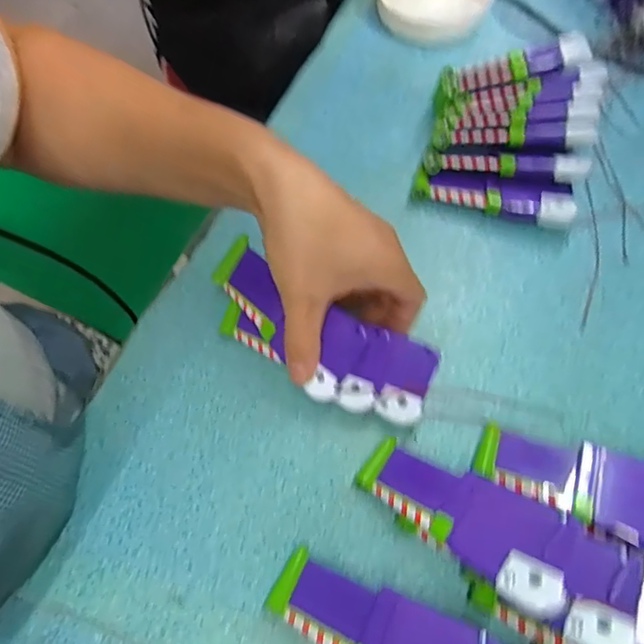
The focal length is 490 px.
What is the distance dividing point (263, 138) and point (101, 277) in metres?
0.246

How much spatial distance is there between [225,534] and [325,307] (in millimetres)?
148

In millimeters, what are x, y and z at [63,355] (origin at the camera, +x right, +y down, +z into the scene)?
(-211, 28, 393)

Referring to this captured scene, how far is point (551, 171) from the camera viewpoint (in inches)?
15.03

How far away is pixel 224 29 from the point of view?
2.645 feet

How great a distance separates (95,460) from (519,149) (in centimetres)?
37.7

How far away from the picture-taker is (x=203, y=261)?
1.233 feet

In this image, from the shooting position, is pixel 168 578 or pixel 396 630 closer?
pixel 396 630

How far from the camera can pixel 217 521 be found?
288 mm

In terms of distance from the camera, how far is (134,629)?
259 mm

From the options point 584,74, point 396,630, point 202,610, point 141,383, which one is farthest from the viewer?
point 584,74

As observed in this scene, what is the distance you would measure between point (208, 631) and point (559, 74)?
1.530ft

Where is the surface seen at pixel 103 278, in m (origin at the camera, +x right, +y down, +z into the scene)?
(-0.197, -0.038, 0.441)

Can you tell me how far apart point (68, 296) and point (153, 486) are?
22.9 cm

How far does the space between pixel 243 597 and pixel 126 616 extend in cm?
6.7

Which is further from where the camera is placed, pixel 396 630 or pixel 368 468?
pixel 368 468

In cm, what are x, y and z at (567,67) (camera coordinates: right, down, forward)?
(19.4, -20.0, 41.3)

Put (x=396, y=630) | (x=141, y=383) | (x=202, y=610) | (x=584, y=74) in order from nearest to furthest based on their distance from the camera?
(x=396, y=630), (x=202, y=610), (x=141, y=383), (x=584, y=74)

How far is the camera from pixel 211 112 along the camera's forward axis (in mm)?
278

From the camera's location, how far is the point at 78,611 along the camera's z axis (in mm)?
263

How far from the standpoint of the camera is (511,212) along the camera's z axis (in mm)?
386

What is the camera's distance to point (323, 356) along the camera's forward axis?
0.971 ft

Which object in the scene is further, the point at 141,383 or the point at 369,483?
the point at 141,383
